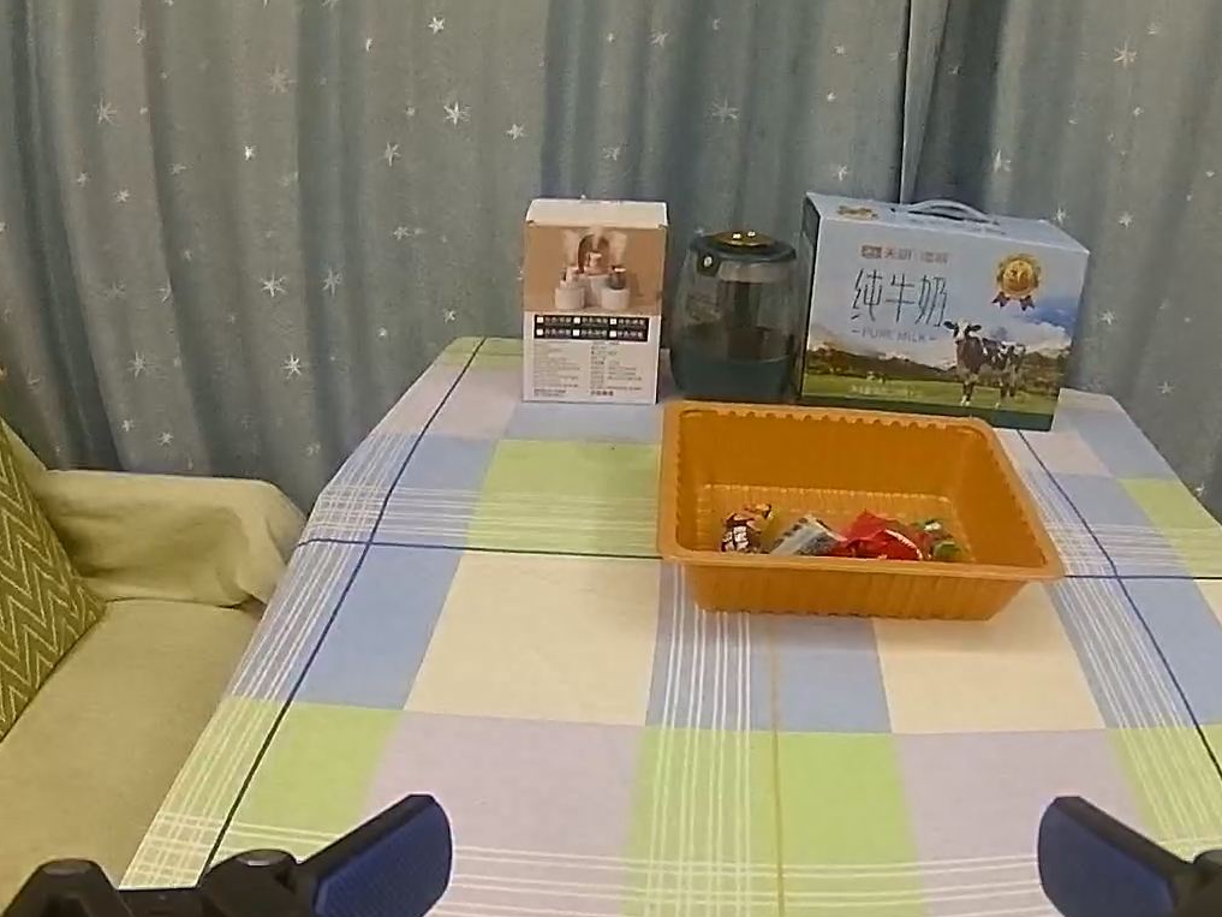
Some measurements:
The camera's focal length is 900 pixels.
**Question:** Versus the milk carton box near (940,314), is the white box near (594,320) further right or further left in the image?
**Answer:** Left.

**Question:** The orange tray near (856,596) wider than 500 millimeters? Return a boolean.
**Answer:** False

**Question:** The white box near (594,320): which way does the orange tray near (856,596) have to move to get there, right or left?
**Answer:** Left.

**Question:** If the robot picked up the dark green jar, which horizontal direction would it need to carry it to reach the milk carton box near (940,314)?
**Answer:** Right.

**Question:** Which direction on screen, down or up, brings the orange tray near (856,596) to the white box near (594,320)?
**Answer:** Up.

**Question:** To get the orange tray near (856,596) onto the milk carton box near (940,314), is the required image direction down or up?
**Answer:** Up.

